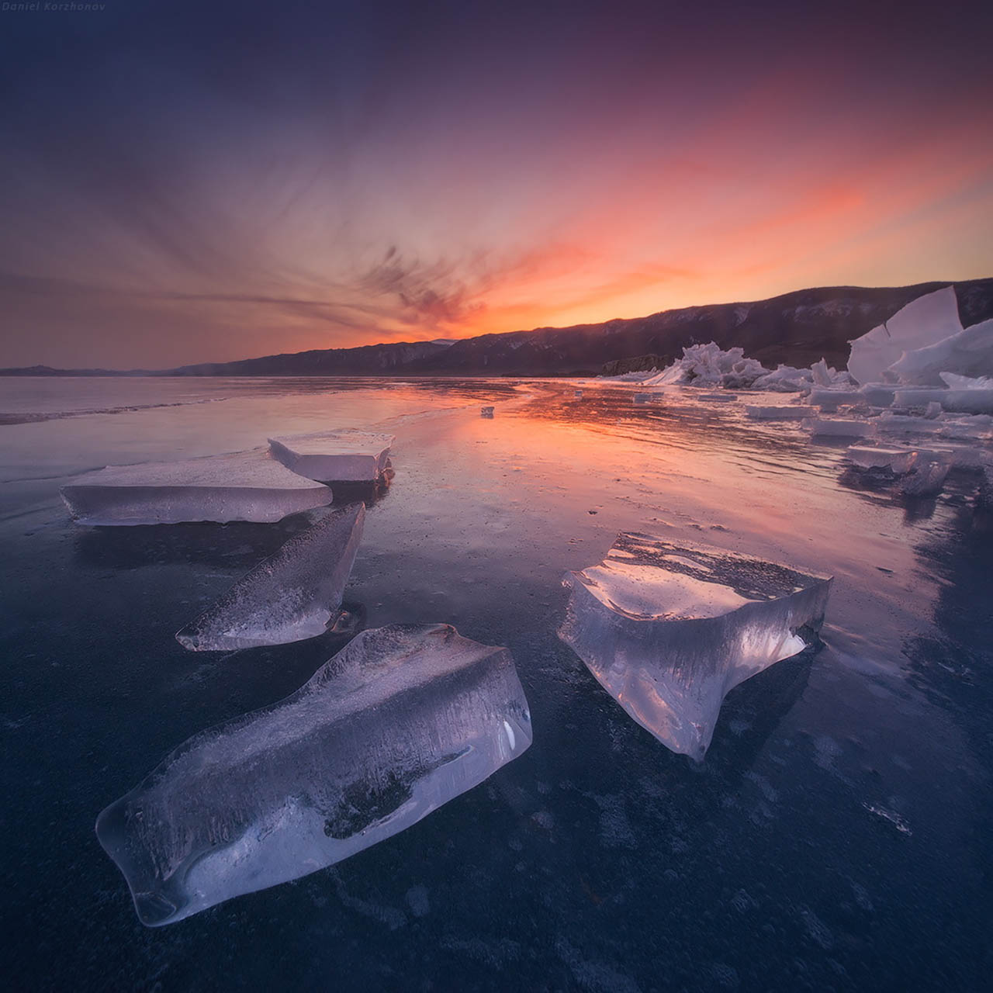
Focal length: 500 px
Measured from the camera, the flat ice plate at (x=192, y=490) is 66 in away.
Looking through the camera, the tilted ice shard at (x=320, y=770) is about 29 in away.
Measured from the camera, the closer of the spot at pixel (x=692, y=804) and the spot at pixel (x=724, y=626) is the spot at pixel (x=692, y=804).
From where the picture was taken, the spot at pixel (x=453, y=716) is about 33 in away.
